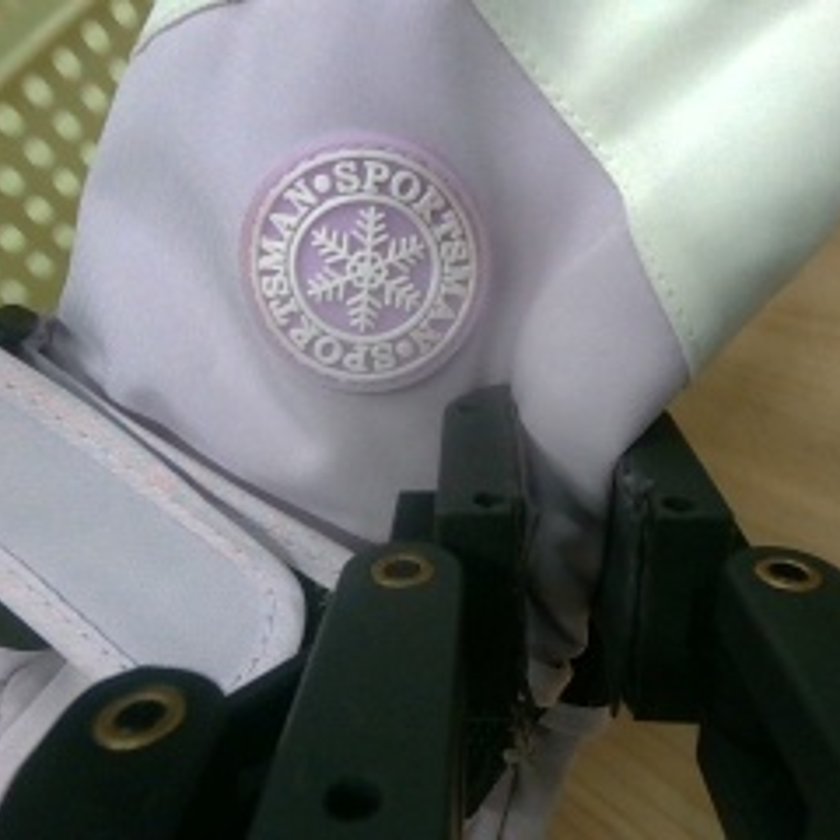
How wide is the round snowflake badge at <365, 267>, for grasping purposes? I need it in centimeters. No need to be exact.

3 cm

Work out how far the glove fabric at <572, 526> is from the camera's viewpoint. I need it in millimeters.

94 mm

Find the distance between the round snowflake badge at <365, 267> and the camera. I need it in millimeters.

88 mm

